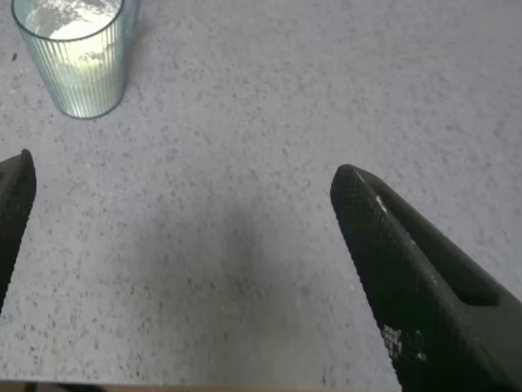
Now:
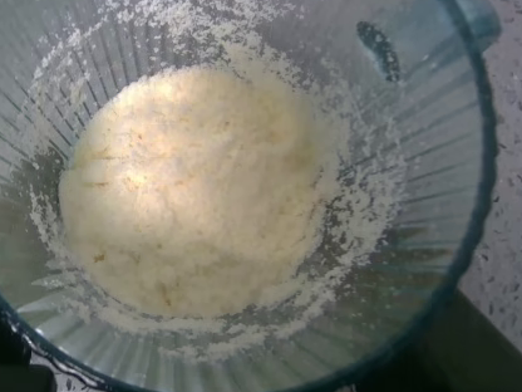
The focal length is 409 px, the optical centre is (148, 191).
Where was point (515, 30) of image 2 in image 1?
out of view
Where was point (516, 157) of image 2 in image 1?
[217, 38]
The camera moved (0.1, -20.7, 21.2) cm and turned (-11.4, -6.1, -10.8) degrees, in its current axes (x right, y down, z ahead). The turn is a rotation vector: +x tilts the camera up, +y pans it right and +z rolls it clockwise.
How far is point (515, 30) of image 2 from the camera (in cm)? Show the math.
In image 1: out of view, so can't triangulate
Depth ≈ 17.8 cm
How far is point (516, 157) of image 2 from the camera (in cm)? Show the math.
In image 1: (217, 38)
Lens distortion: small
With the camera's turn undone = (217, 38) rotated by (11.4, 6.1, 10.8) degrees = (312, -47)
Parallax in x = 312 − 516 = -204 px
Pixels from centre = 312 − 148 = 164 px
Depth = (focal length × move right − pixels from centre × move ahead) / parallax = (409 × 0.1 − 164 × 21.2) / (-204) = (40.9 − 3476.8) / (-204) = -3435.9 / (-204) = 16.8 cm
